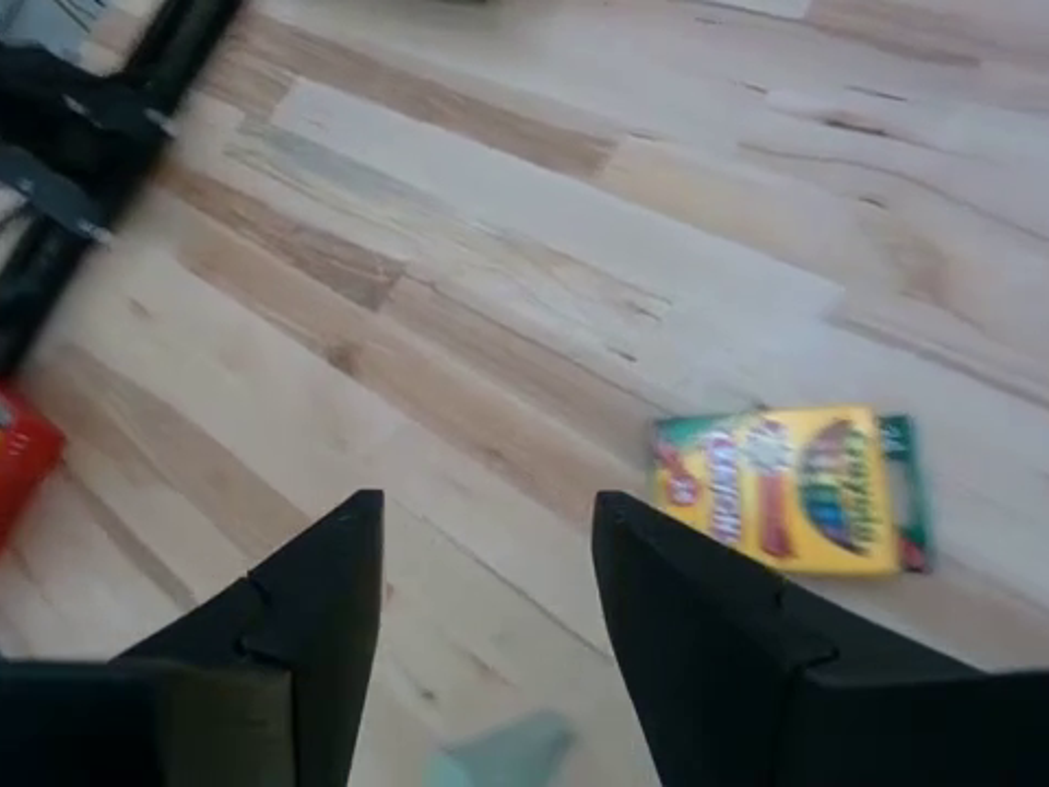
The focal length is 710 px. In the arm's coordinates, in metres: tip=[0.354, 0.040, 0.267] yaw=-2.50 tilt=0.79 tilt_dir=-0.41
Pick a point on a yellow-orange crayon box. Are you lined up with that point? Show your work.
Yellow-orange crayon box: at (796, 486)
Going straight down, the gripper lands at: (705, 589)
Offset right in the picture ≈ 0.046 m
Offset up in the picture ≈ 0.042 m
Picture right, in the arm's axes = (cos(yaw), sin(yaw)) = (cos(-2.50), sin(-2.50)) = (-0.801, -0.598)
Picture up, in the arm's axes = (-sin(yaw), cos(yaw)) = (0.598, -0.801)
Move = offset right × picture right + offset up × picture up = 0.046 × (-0.801, -0.598) + 0.042 × (0.598, -0.801) = (-0.012, -0.061) m
Goal = tip + move = (0.354, 0.040) + (-0.012, -0.061) = (0.342, -0.021) m
Length of the move = √((-0.012)² + (-0.061)²) = 0.062 m
Lined up (within 0.02 m)? 0.062 ≥ 0.02, so no
